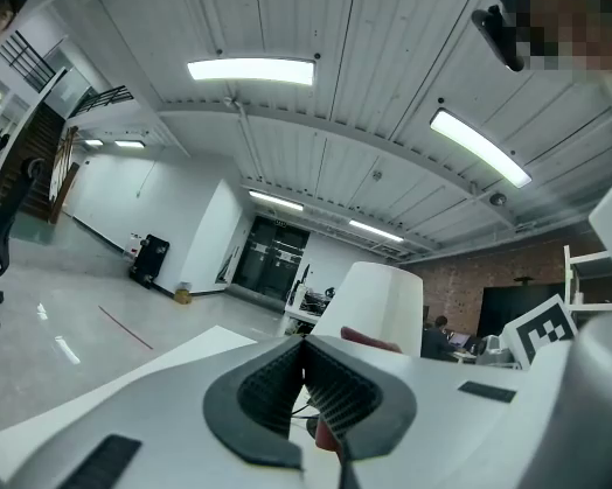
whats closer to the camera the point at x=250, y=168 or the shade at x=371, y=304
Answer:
The shade at x=371, y=304
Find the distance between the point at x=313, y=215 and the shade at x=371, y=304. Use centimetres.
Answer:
402.6 centimetres
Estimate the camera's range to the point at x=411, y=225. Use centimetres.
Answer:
344.9 centimetres
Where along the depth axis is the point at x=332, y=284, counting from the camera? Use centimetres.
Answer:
413.9 centimetres
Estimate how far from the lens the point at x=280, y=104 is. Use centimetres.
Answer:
176.3 centimetres
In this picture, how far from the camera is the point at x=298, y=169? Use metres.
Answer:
2.976 metres
